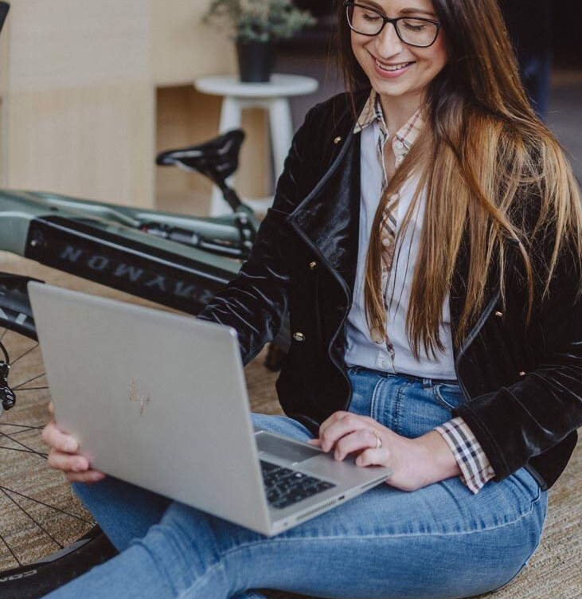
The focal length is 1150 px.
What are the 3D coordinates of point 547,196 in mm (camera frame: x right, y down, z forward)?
(313, -126, 1398)

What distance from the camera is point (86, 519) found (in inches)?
74.0

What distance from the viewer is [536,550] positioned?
177cm

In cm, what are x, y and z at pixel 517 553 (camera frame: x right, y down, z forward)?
(29, 32, 147)

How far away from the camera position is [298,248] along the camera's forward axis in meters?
1.58

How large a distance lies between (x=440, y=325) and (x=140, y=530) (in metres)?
0.46

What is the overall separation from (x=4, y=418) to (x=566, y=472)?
1085 mm

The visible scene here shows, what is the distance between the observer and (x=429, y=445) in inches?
54.4

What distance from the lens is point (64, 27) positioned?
352 cm

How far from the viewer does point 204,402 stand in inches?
45.2

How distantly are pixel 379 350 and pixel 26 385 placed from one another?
1.07 meters

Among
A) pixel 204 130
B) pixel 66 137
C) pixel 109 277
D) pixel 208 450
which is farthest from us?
pixel 204 130

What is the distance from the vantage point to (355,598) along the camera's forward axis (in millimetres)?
1440

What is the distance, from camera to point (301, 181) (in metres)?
1.60

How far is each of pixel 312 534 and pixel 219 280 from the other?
0.90 m

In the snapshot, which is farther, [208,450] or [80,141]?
[80,141]

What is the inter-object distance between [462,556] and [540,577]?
0.32m

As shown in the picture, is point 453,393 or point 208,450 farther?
point 453,393

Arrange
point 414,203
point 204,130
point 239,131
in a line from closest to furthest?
1. point 414,203
2. point 239,131
3. point 204,130

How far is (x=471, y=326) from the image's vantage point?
4.72 ft

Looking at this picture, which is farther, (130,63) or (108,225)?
(130,63)

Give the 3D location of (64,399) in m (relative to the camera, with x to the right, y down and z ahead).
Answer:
(-0.26, 0.11, 1.32)

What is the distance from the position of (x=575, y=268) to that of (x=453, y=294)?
0.51 feet
